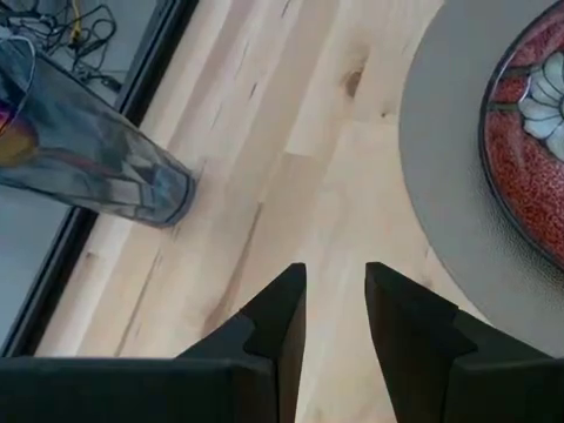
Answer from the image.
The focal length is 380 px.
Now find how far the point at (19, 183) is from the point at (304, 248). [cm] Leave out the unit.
18.8
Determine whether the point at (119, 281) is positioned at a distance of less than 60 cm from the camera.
Yep.
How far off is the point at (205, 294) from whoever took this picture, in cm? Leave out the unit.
30.7
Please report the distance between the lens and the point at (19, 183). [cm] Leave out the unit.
24.0
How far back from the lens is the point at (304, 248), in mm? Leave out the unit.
282
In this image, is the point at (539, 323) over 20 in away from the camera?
Nope.
